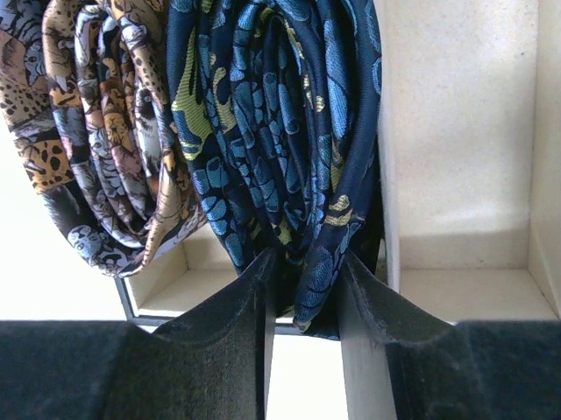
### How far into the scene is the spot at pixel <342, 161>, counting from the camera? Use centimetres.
10.4

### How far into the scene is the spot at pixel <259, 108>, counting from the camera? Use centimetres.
11.9

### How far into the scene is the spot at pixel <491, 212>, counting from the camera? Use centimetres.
15.3

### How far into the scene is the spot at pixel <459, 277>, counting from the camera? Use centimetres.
15.9

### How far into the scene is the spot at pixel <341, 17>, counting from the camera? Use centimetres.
9.7

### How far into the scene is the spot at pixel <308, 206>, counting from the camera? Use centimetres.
12.4

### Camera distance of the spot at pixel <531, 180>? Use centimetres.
14.4

